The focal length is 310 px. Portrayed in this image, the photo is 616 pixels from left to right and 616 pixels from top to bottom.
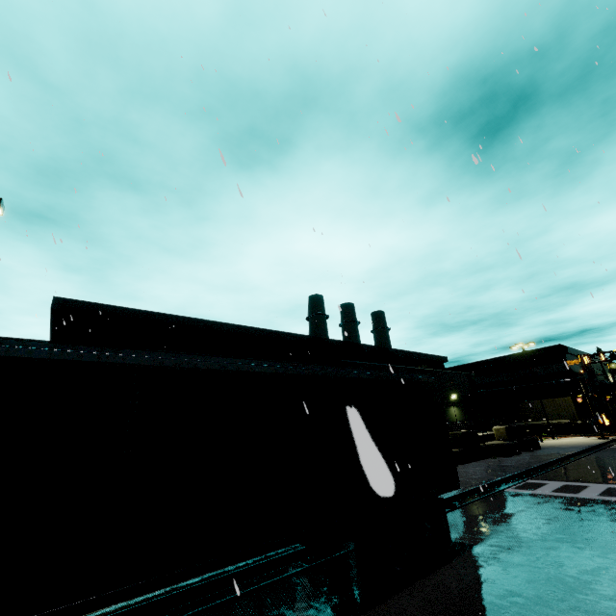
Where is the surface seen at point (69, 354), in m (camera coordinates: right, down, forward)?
(-2.99, 0.59, 3.87)

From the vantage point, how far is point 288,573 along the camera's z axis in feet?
21.3

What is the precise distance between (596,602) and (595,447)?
2580cm

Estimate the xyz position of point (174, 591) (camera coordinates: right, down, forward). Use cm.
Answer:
(-242, 514, 559)

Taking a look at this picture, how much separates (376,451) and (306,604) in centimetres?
710

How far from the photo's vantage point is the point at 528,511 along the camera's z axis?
9.62 m

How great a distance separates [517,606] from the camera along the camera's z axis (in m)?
4.88

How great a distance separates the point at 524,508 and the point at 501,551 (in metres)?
4.12

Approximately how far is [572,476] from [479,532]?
9932 millimetres

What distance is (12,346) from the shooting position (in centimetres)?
357

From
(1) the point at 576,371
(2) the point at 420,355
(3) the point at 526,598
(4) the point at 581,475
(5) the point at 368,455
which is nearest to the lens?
(5) the point at 368,455

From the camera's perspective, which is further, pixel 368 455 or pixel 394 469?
pixel 394 469

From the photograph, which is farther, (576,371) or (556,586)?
(576,371)

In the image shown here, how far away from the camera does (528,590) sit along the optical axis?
5.30m

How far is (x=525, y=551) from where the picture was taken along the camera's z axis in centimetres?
685

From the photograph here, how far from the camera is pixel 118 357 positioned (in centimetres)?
418

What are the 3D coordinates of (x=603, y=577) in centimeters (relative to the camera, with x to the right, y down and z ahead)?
(528, 483, 552)

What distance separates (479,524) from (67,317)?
2165 centimetres

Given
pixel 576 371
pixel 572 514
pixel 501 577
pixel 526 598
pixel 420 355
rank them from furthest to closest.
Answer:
pixel 576 371 → pixel 420 355 → pixel 572 514 → pixel 501 577 → pixel 526 598

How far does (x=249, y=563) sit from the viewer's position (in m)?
6.56

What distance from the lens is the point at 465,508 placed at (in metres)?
10.5

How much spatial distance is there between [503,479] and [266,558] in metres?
12.0
